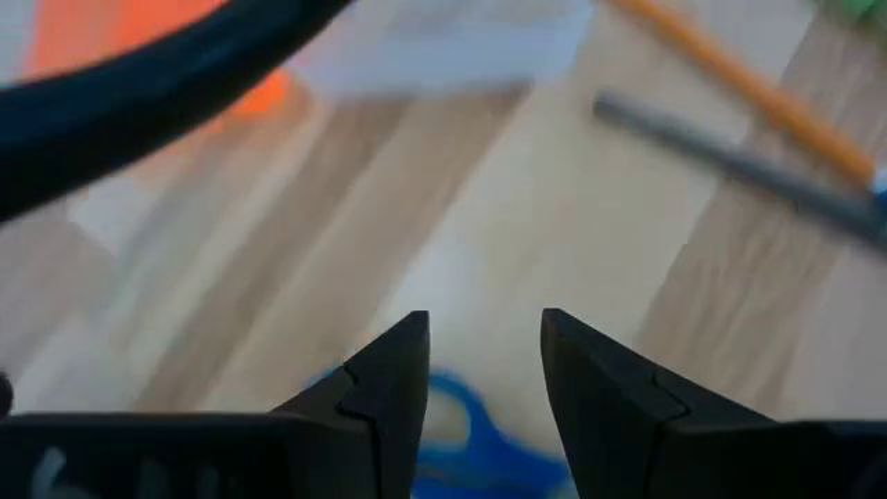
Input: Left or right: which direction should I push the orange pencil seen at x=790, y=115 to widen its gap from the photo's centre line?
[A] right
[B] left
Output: [A]
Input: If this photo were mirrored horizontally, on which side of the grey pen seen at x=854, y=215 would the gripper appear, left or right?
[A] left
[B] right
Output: [B]
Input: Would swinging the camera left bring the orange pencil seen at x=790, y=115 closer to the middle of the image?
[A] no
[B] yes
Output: [A]
